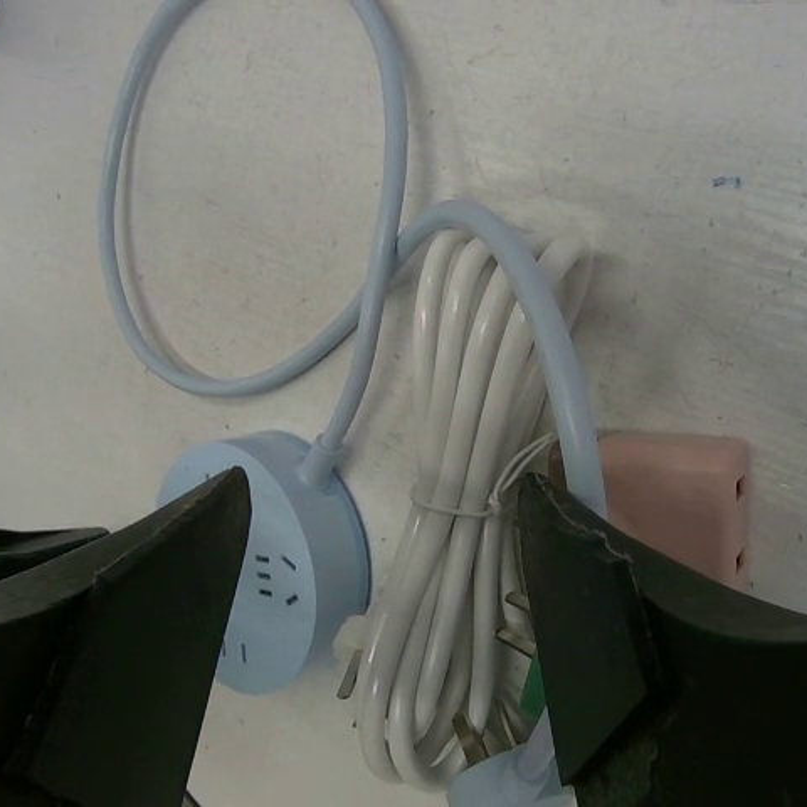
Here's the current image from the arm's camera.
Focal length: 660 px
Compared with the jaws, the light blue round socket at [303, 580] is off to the left.
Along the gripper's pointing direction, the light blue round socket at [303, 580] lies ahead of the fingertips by 1.8 centimeters.
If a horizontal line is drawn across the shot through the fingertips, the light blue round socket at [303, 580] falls below it.
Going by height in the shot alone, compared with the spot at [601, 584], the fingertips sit higher.
